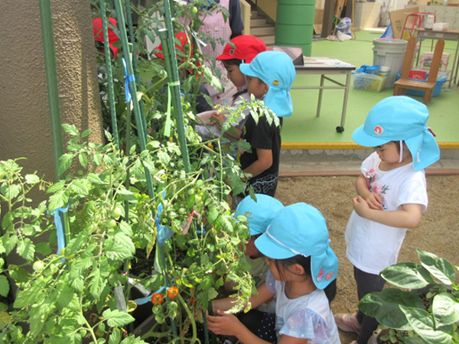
Estimate the distance between the camera and the blue sun hat with neck flap seen at (x=400, y=128). In feet, please. -> 7.4ft, roughly.
How far is the blue plastic tie seen at (x=162, y=228) to the red cap seen at (x=243, y=48) (feet)? -> My estimate is 4.3ft.
Tell me how far into the scene the child wearing blue hat seen at (x=259, y=131) sits, measured from the camera. In feet, please. -> Close to 8.5ft.
The blue sun hat with neck flap seen at (x=400, y=128) is how far from the spot at pixel (x=86, y=2) (feet)? -> My estimate is 3.9ft.
depth from camera for the spot at pixel (x=86, y=2)
In feet, please. -> Roughly 5.8ft.
Estimate the true distance between the child wearing blue hat seen at (x=259, y=131) and the spot at pixel (x=434, y=198). In feet, please. -> I'd say 5.6ft.
How far from the camera would you say the blue plastic tie seen at (x=162, y=228) is (feet)? -> Looks like 5.8ft.
What's the distance to the spot at pixel (x=434, y=198) from the camera position (feet)? -> The spot at pixel (x=434, y=198) sits about 12.5ft away.
